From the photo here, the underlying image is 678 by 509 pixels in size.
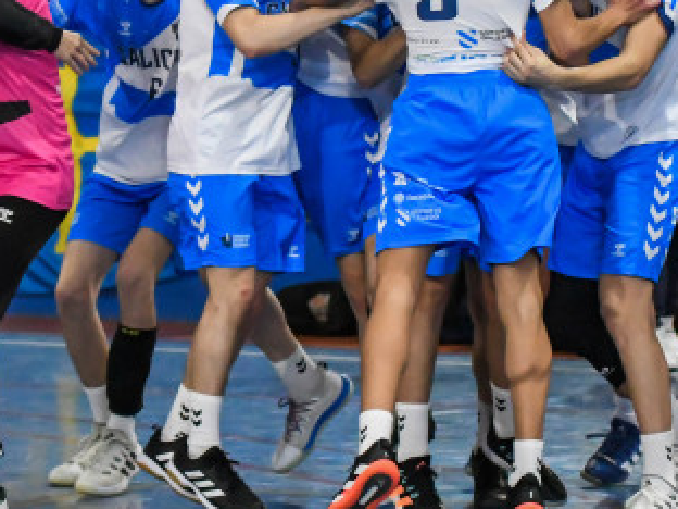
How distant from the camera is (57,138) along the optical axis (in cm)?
646

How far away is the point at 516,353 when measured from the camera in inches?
241

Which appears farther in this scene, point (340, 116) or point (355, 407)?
point (355, 407)

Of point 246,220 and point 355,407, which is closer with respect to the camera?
point 246,220

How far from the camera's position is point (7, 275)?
6.29m

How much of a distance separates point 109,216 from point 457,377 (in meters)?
3.23

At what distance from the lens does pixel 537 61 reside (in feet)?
19.7

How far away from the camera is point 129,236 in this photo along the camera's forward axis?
714 cm

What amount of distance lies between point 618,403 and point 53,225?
2.13 meters

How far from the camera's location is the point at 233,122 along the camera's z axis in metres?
6.56

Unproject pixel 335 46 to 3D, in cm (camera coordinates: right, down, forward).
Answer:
(-1, -68, 690)

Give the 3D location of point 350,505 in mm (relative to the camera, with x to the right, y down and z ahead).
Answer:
(31, 663, 5612)

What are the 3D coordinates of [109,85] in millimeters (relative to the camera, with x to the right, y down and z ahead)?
(-793, -582, 7282)

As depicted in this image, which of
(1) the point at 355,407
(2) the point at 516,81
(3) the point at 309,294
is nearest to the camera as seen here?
(2) the point at 516,81

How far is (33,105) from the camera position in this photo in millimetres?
6385

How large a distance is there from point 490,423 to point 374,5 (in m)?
1.40

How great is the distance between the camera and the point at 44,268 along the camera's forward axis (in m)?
12.3

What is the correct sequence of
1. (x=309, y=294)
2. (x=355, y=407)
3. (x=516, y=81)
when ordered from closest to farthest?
(x=516, y=81) → (x=355, y=407) → (x=309, y=294)

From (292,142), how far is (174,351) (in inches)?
167

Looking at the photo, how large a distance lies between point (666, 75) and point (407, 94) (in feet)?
2.59

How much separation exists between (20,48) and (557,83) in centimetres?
159

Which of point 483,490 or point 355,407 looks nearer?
point 483,490

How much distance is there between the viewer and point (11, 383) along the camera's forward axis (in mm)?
9526
